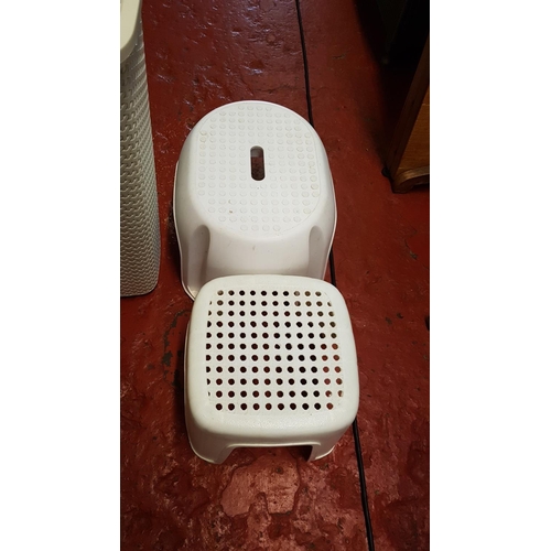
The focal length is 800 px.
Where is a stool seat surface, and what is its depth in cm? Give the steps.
Pixel: (271, 362)
Edges: (194, 311), (353, 417)
Apparent size = √((353 − 194)² + (417 − 311)²) = 191 px
Real size ≈ 29.0 cm
Distance = focal length × real size ÷ apparent size = 800 × 29.0 ÷ 191 = 121.5 cm
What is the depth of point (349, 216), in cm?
166.0
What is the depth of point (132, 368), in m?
1.443
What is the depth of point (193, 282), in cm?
145.9
